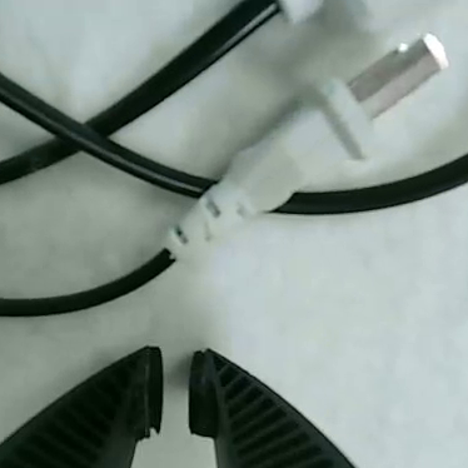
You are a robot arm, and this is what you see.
What distance is the bare metal prong from the camera at? A rough figure will do. Reply in plain English.
=> From the viewpoint of this photo, the bare metal prong is 9 centimetres away.
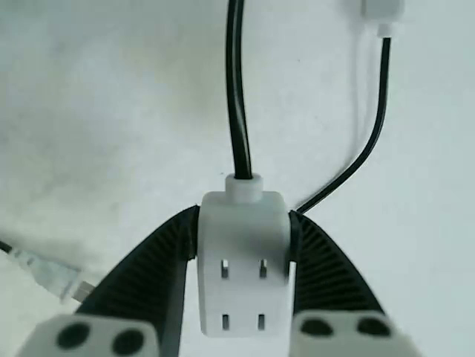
What distance is the white socket block from the camera at? A rough figure will do. Reply in plain English.
=> From the viewpoint of this photo, the white socket block is 12 centimetres away.
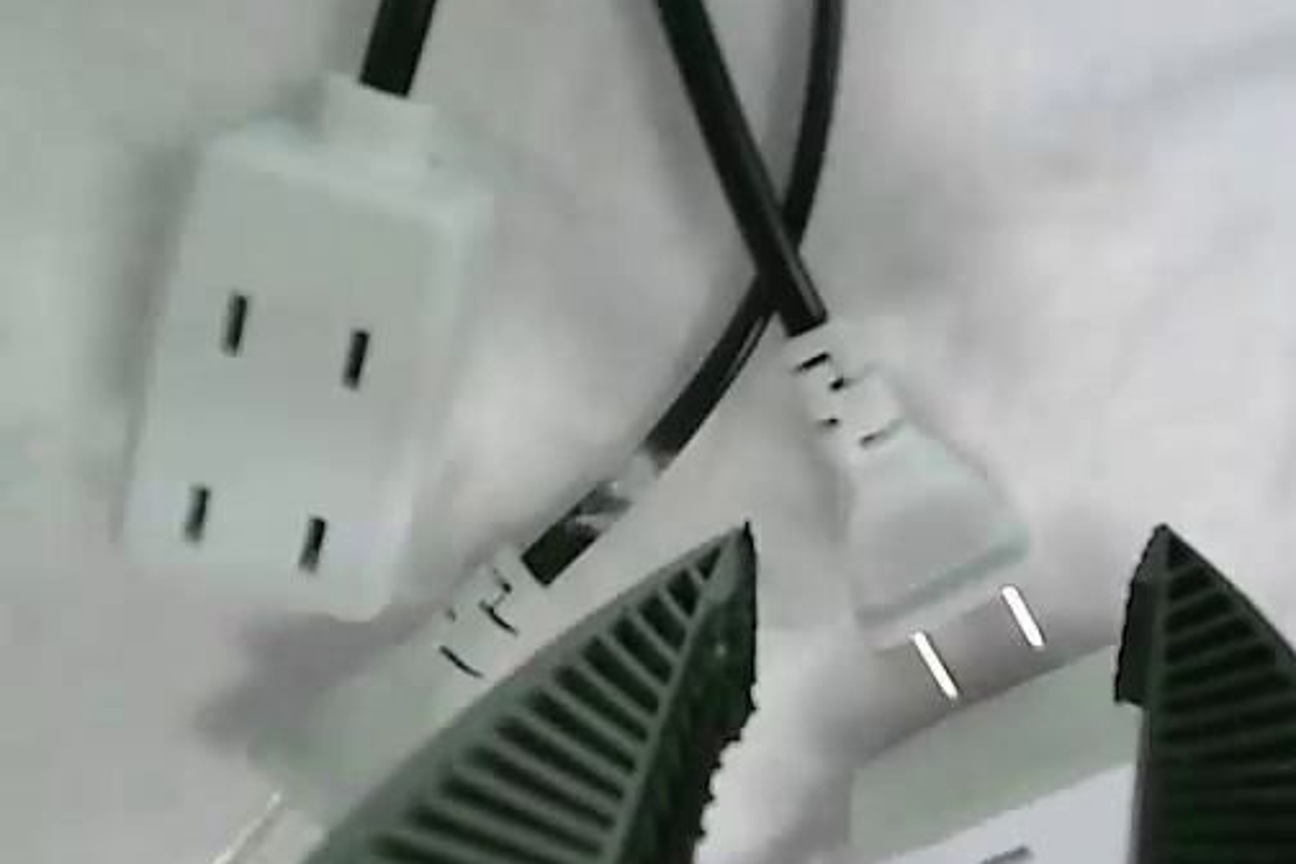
What distance is the white two-prong plug from the camera at? A rough figure will do. Reply in plain English.
=> From the viewpoint of this photo, the white two-prong plug is 15 centimetres away.
